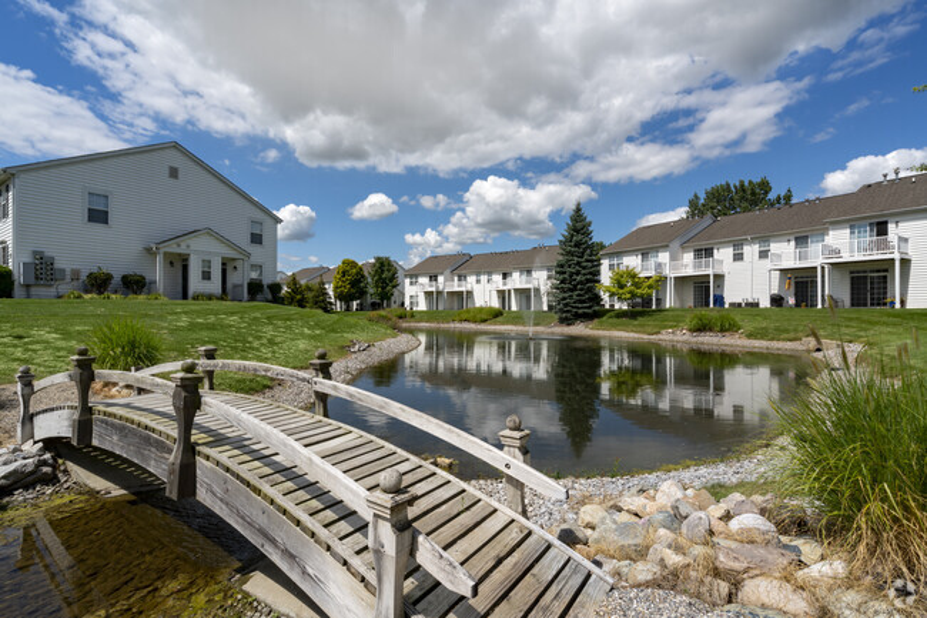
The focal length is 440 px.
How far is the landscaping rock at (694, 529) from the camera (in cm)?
441.8
